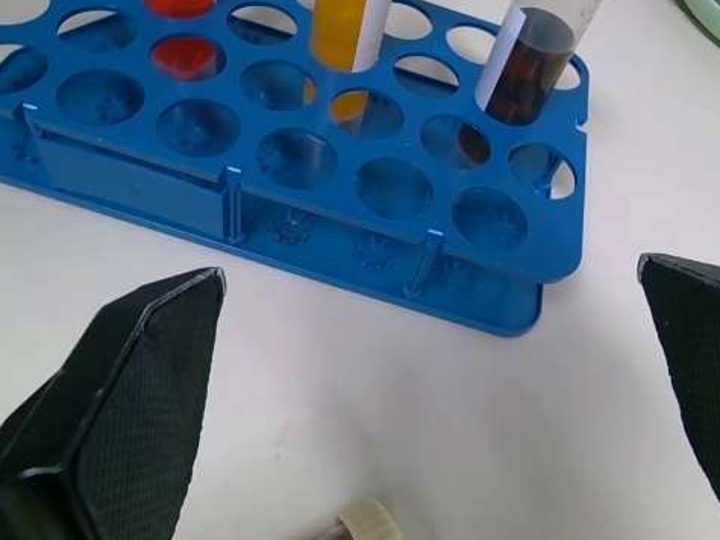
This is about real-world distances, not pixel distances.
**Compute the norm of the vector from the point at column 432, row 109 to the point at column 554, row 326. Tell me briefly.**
About 9.5 cm apart.

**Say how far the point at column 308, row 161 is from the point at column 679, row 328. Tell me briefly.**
Looks like 14.6 cm.

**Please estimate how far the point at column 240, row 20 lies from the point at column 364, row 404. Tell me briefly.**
They're about 16.7 cm apart.

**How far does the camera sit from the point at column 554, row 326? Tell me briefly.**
I'd estimate 23.2 cm.

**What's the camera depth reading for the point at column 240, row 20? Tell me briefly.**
Estimated at 25.2 cm.

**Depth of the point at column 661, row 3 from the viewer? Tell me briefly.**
It's 39.8 cm away.

